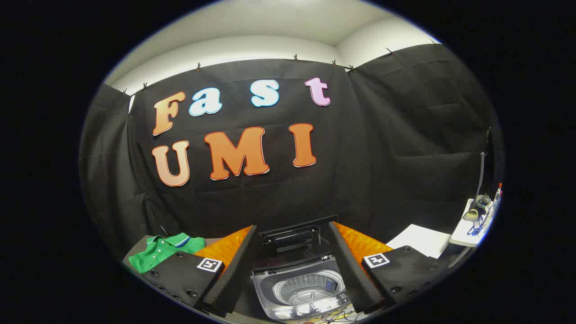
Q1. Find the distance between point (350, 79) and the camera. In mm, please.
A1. The depth is 1019 millimetres.

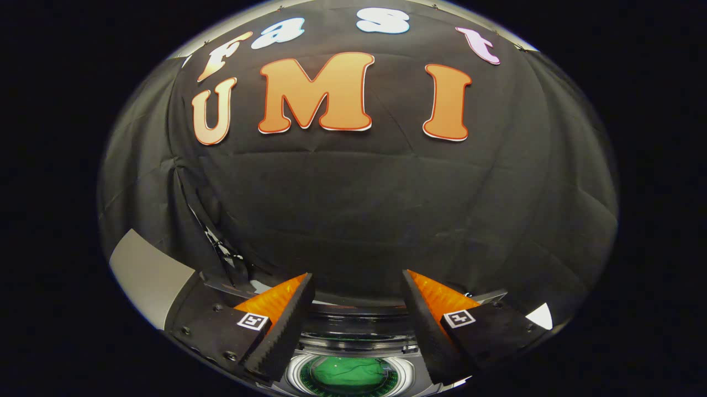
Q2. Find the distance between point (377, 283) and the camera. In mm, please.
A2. The depth is 890 millimetres.

